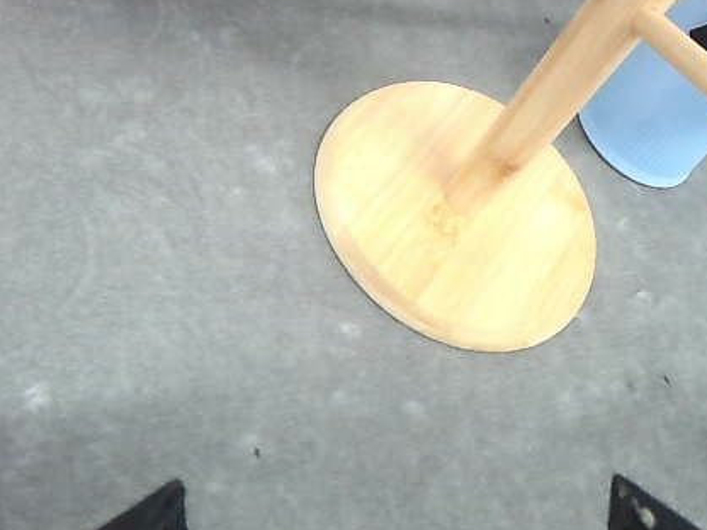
(1) Less than 0.3 meters between the lens and point [322, 216]?
Solution: no
(2) Which is farther away in this picture, point [128, 524] or point [539, 377]?
Solution: point [539, 377]
(3) the depth at point [14, 146]? Use metres. Digits only.
Solution: 0.328
(4) Find the distance between point [322, 216] and point [128, 524]. Use metres. Digits only.
Solution: 0.258
(5) What is the depth value of point [449, 177]? Use metres. Digits only.
Solution: 0.387
(6) How far do you reckon point [53, 153] is from point [449, 177]? Use metres. Digits only.
Solution: 0.180
(7) Point [500, 282] is how far from the camera? Use metres. Digits only.
Solution: 0.365
